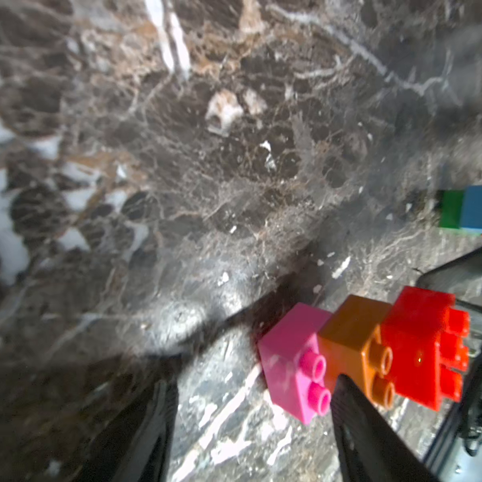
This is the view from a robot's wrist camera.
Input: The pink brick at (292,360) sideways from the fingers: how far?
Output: right: 16 mm
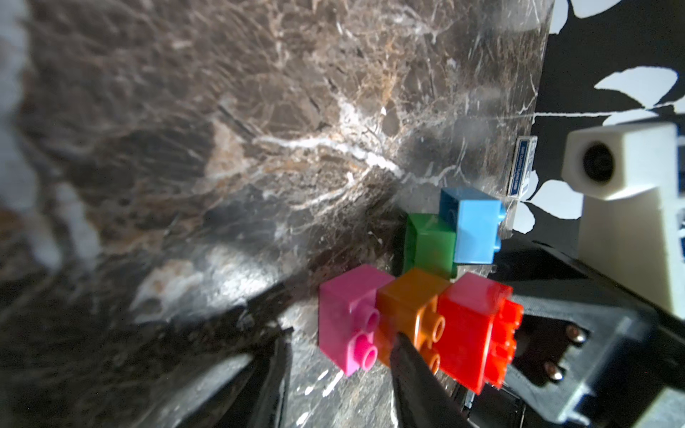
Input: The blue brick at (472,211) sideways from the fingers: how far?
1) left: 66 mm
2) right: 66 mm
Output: 2) right: 66 mm
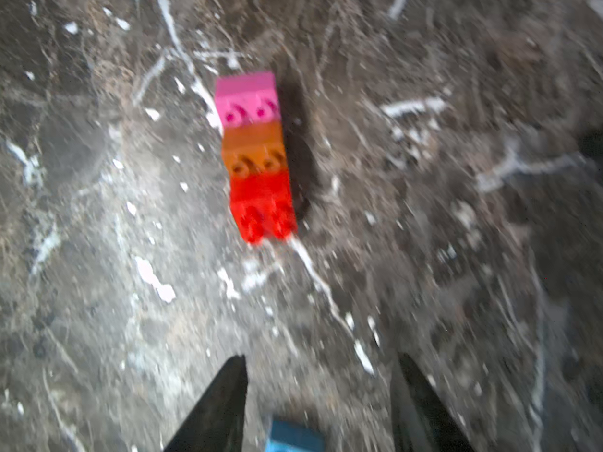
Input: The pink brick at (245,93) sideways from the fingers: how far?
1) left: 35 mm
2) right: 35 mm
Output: 1) left: 35 mm
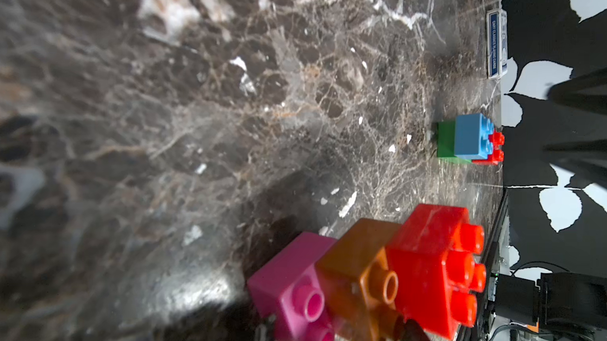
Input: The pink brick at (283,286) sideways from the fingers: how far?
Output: left: 16 mm
